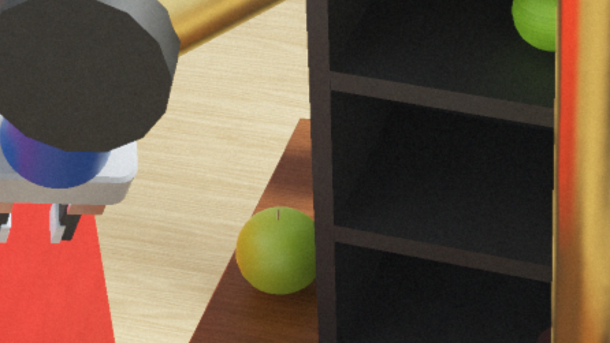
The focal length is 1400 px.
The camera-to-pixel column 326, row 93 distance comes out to 104.4 cm.
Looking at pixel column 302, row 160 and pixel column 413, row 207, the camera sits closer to pixel column 413, row 207.
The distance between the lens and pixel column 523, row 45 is 105.1 cm.
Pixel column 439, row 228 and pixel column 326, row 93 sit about 15.5 cm from each other.
